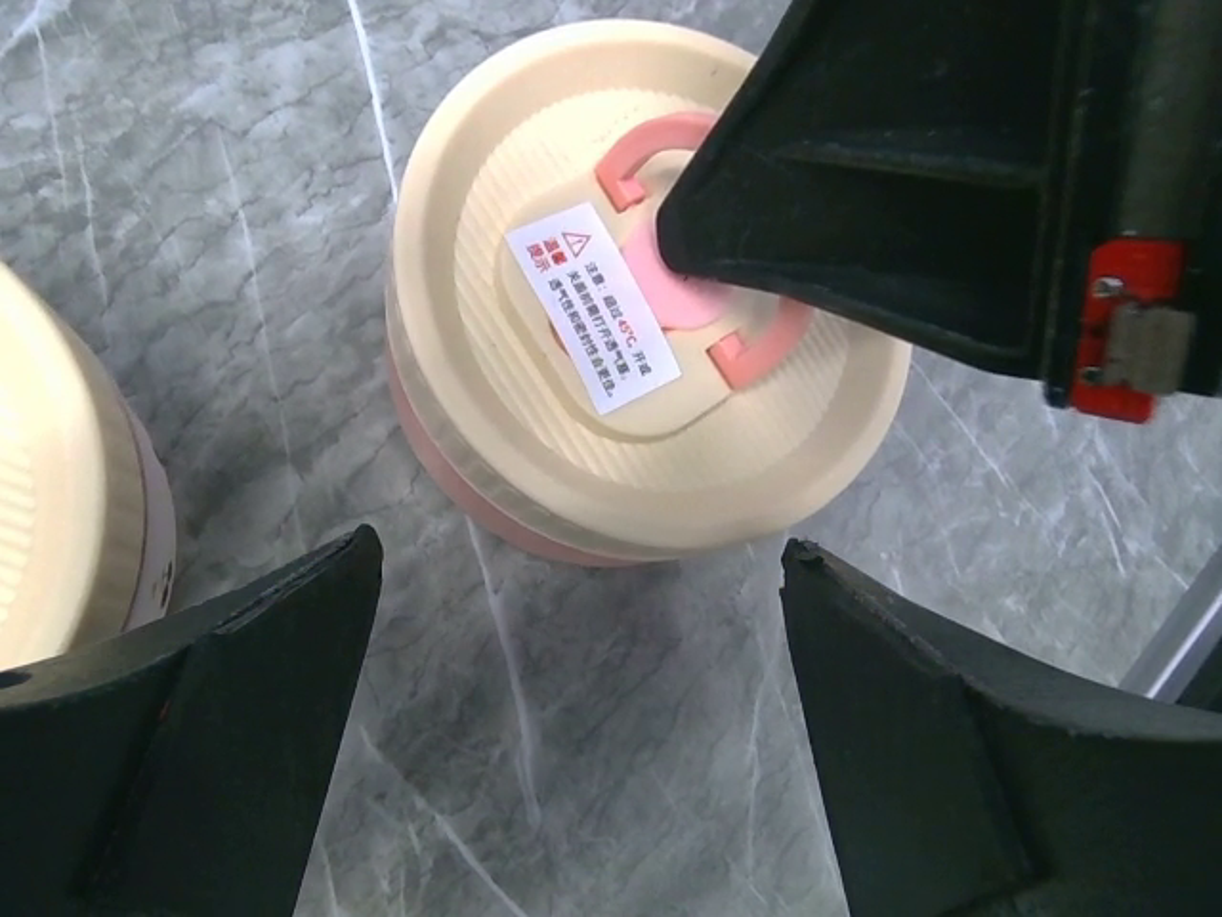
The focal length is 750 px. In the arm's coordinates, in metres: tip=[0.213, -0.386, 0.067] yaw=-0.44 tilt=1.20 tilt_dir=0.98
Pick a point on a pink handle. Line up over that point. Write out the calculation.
Pink handle: at (684, 128)
Spot straight below the gripper: (578, 552)
Gap right in the image ≈ 0.013 m
Gap up in the image ≈ 0.089 m
Image right, in the arm's axes = (cos(yaw), sin(yaw)) = (cos(-0.44), sin(-0.44)) = (0.905, -0.426)
Image up, in the arm's axes = (-sin(yaw), cos(yaw)) = (0.426, 0.905)
Move = gap right × image right + gap up × image up = 0.013 × (0.905, -0.426) + 0.089 × (0.426, 0.905) = (0.050, 0.075) m
Goal = tip + move = (0.213, -0.386) + (0.050, 0.075) = (0.263, -0.311) m
Length of the move = √(0.050² + 0.075²) = 0.090 m
Already lined up (within 0.02 m)? 0.090 ≥ 0.02, so no
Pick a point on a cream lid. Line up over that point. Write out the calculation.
Cream lid: at (69, 467)
Spot straight below the gripper: (578, 552)
Gap right in the image ≈ -0.086 m
Gap up in the image ≈ 0.005 m
Image right, in the arm's axes = (cos(yaw), sin(yaw)) = (cos(-0.44), sin(-0.44)) = (0.905, -0.426)
Image up, in the arm's axes = (-sin(yaw), cos(yaw)) = (0.426, 0.905)
Move = gap right × image right + gap up × image up = -0.086 × (0.905, -0.426) + 0.005 × (0.426, 0.905) = (-0.076, 0.041) m
Goal = tip + move = (0.213, -0.386) + (-0.076, 0.041) = (0.137, -0.345) m
Length of the move = √((-0.076)² + 0.041²) = 0.086 m
Already lined up (within 0.02 m)? 0.086 ≥ 0.02, so no
